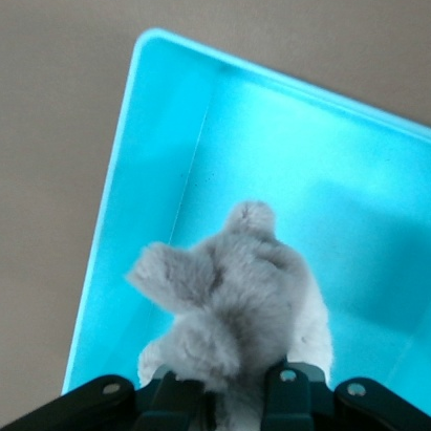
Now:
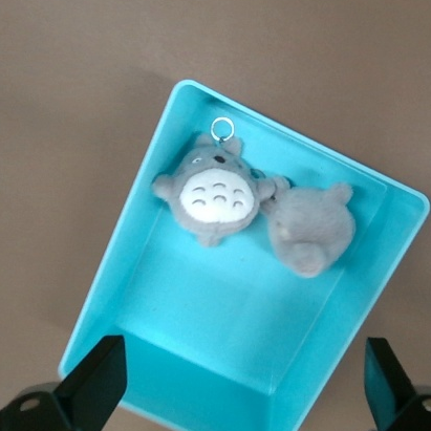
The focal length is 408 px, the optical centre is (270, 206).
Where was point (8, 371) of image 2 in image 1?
hidden
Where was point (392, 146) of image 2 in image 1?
out of view
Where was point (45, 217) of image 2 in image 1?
[47, 240]
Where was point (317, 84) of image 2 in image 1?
[374, 20]
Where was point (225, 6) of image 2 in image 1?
out of view
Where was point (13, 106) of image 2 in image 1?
out of view
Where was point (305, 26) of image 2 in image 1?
out of view
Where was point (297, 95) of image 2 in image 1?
[345, 43]
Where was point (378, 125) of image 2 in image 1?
out of view
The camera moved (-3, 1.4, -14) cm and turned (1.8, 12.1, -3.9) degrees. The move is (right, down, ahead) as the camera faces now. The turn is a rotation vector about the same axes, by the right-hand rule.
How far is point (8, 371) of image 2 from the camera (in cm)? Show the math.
Same point in image 1: hidden, so can't triangulate
Depth: about 52.2 cm
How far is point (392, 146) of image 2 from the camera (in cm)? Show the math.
Same point in image 1: out of view, so can't triangulate
Depth: about 44.0 cm
